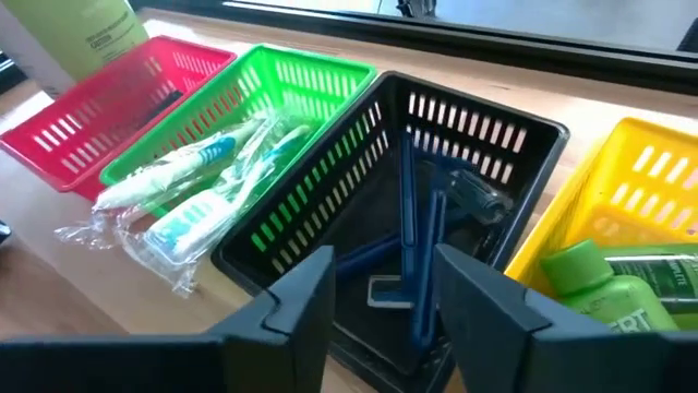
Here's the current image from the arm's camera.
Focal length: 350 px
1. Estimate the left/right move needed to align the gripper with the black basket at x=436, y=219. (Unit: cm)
3.5 cm to the right
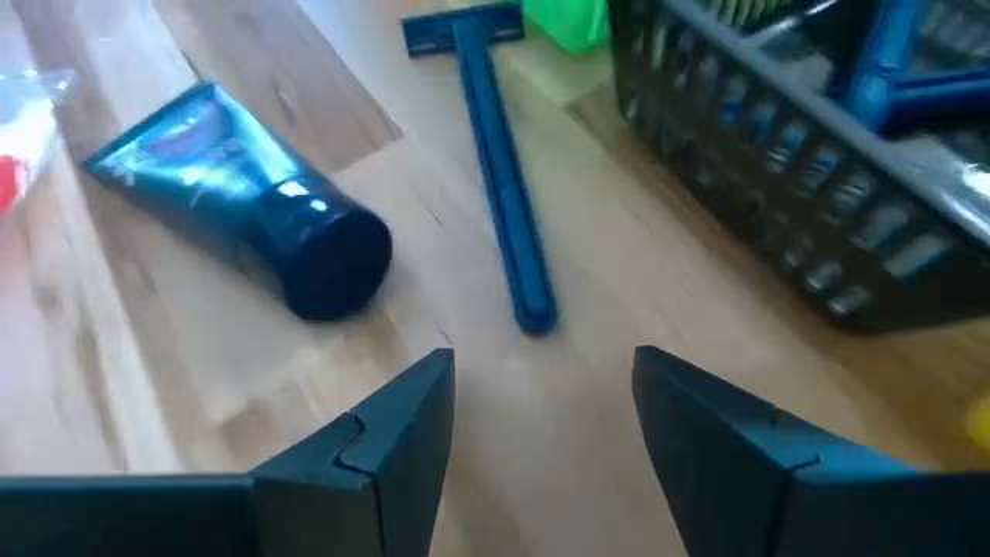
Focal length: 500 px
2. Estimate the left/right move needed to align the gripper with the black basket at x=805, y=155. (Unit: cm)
4.2 cm to the right
